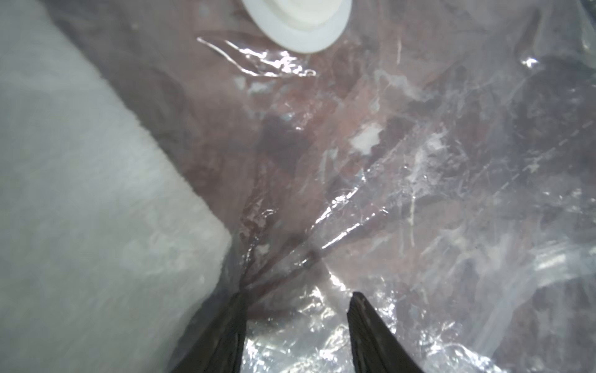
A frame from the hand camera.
> Are my fingertips within 6.1 inches of the small white round valve near (305, 25)? Reply YES or NO.
YES
